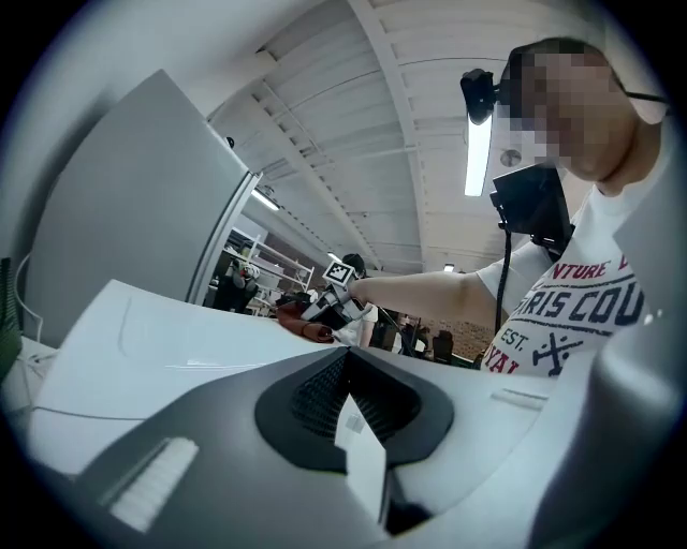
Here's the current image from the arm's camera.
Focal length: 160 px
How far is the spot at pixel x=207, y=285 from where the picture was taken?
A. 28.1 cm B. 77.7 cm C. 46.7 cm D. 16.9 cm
C

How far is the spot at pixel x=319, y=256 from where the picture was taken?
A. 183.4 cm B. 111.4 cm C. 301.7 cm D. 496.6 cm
D

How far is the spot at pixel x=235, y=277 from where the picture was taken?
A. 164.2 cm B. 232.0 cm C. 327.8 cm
A

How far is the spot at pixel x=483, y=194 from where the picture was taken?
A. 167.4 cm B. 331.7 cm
A

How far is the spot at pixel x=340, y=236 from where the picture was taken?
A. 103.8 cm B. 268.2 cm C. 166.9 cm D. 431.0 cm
D

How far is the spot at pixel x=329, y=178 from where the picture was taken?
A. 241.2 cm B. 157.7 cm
A

